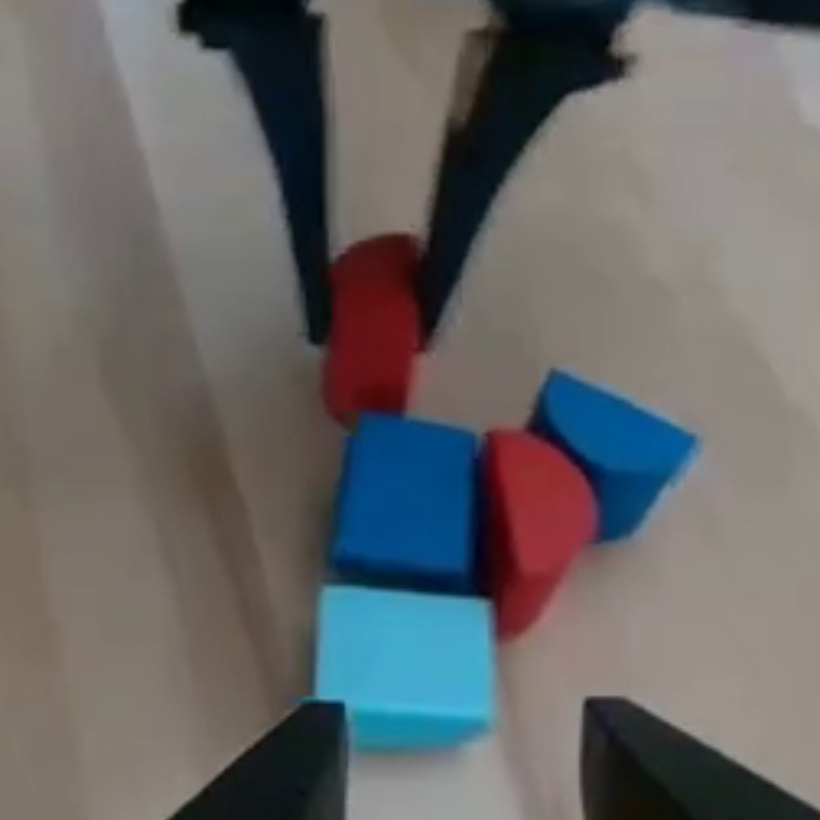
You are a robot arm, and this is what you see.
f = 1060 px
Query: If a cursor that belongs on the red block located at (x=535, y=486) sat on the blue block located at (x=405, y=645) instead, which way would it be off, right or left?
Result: left
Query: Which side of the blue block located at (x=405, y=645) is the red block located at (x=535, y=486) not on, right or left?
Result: left
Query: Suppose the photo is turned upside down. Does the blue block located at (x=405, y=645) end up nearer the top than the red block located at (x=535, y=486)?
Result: yes
